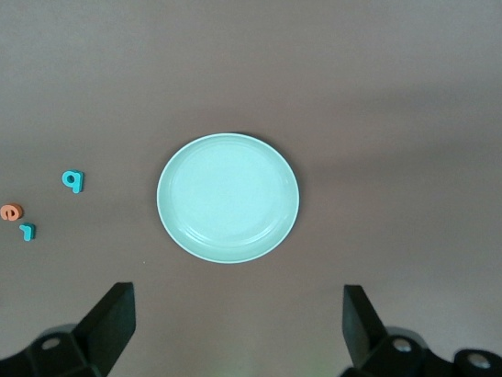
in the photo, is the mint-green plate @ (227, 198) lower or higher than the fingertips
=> higher
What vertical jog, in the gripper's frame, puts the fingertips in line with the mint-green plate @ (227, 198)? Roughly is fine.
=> down 3 cm
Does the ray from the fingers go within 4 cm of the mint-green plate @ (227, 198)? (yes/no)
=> no
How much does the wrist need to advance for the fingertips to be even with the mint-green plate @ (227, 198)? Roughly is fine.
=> 35 cm
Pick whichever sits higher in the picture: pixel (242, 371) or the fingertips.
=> the fingertips
